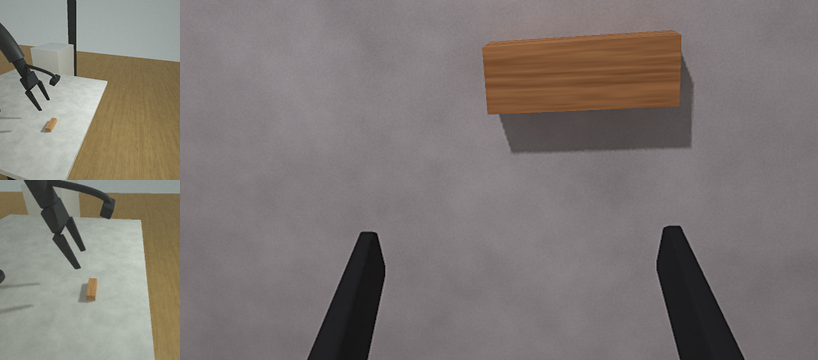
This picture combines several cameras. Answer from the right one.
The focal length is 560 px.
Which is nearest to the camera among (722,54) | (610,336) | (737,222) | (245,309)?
(722,54)

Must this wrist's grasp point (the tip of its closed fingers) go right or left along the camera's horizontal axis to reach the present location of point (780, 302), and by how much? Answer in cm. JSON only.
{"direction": "right", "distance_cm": 13.2}

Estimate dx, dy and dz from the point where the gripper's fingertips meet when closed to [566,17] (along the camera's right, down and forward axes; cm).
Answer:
(2.4, -8.9, 8.7)

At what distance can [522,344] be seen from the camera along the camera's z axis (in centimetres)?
30.1

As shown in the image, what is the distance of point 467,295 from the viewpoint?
29.6cm

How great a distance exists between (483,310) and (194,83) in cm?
18.6

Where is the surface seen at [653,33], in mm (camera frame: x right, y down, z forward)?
(64, -60, 230)

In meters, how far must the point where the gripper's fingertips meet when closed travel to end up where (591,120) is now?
0.117

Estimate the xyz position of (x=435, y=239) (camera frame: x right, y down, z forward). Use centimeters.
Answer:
(-3.3, 3.1, 28.7)

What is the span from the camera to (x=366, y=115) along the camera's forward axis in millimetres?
270

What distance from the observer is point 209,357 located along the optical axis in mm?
334

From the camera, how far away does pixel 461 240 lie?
11.23 inches

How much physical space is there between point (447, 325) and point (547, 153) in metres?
0.112

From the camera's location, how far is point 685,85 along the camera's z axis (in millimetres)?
245

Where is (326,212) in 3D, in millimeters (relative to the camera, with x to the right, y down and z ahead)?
(-90, 17, 290)

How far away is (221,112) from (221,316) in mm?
123

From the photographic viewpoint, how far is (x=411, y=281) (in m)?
0.297

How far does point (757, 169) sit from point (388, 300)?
0.648 feet

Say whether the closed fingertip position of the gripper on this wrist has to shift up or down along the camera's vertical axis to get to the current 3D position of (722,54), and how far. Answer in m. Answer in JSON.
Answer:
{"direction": "up", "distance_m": 0.072}

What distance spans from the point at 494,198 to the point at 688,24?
0.118 metres

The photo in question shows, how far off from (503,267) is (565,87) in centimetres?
10.4

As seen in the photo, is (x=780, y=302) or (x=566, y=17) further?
(x=780, y=302)

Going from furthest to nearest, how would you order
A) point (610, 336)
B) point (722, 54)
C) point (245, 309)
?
1. point (245, 309)
2. point (610, 336)
3. point (722, 54)

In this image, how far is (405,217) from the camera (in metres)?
0.285

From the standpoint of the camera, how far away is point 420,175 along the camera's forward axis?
27.6 cm

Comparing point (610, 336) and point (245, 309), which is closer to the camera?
point (610, 336)
